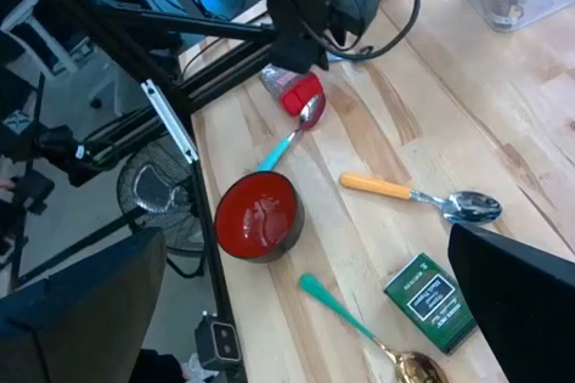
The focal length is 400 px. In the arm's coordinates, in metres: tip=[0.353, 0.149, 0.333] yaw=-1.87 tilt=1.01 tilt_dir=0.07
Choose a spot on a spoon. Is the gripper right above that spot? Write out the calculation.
Spoon: at (421, 377)
Spot straight below the gripper: (477, 366)
Offset right in the image: about -0.048 m
Offset up in the image: about -0.008 m
Image right, in the arm's axes = (cos(yaw), sin(yaw)) = (cos(-1.87), sin(-1.87)) = (-0.295, -0.956)
Image up, in the arm's axes = (-sin(yaw), cos(yaw)) = (0.956, -0.295)
Move = offset right * image right + offset up * image up = -0.048 * (-0.295, -0.956) + (-0.008) * (0.956, -0.295) = (0.007, 0.048) m
New position = tip + move = (0.353, 0.149) + (0.007, 0.048) = (0.360, 0.197) m
Length of the move = sqrt(0.007^2 + 0.048^2) = 0.049 m
Lined up (within 0.02 m)? 0.049 >= 0.02, so no
